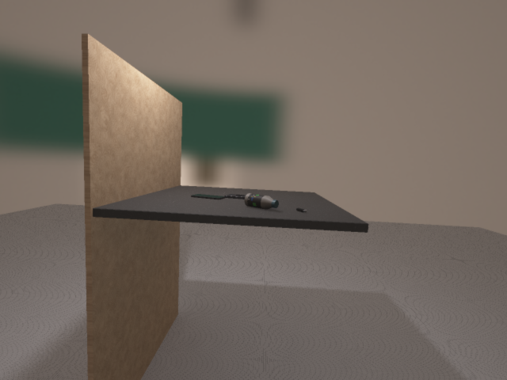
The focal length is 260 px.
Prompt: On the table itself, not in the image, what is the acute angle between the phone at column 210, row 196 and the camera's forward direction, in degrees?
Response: 72 degrees.

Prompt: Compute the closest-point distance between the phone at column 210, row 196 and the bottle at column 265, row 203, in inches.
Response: 7.5 inches.

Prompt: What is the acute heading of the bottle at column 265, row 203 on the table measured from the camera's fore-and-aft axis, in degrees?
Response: 51 degrees.

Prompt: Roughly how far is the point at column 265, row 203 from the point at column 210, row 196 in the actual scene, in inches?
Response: 13.7 inches.

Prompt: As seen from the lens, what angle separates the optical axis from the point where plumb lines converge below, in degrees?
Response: 84 degrees.

